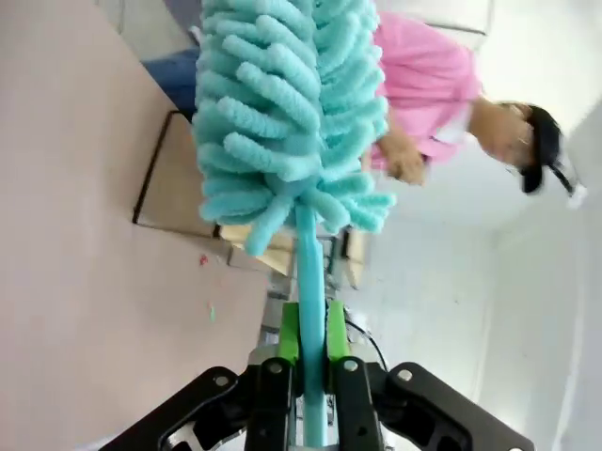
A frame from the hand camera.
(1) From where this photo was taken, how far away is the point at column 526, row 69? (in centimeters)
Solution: 153.3
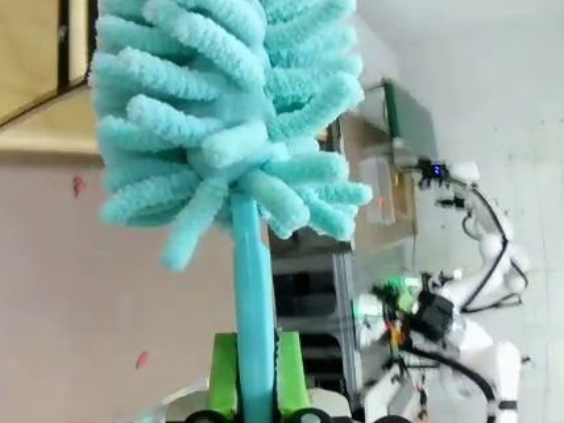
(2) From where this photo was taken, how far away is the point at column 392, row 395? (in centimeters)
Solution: 232.2
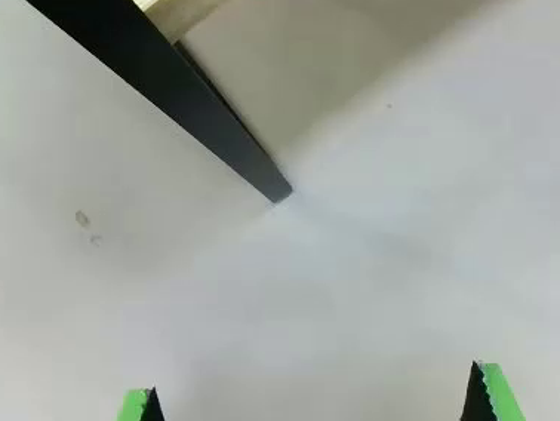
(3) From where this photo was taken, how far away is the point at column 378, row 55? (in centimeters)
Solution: 25.3
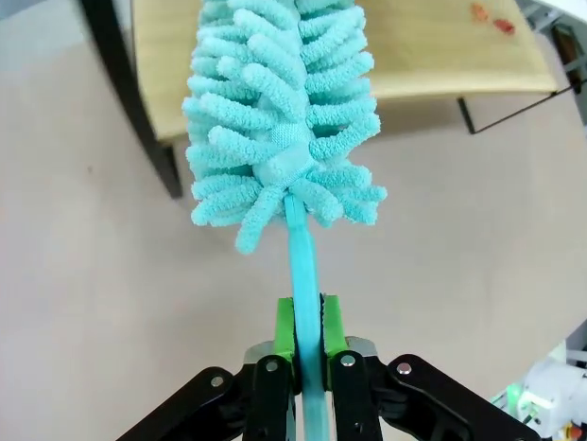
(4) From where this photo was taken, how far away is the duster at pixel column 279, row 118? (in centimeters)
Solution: 12.1
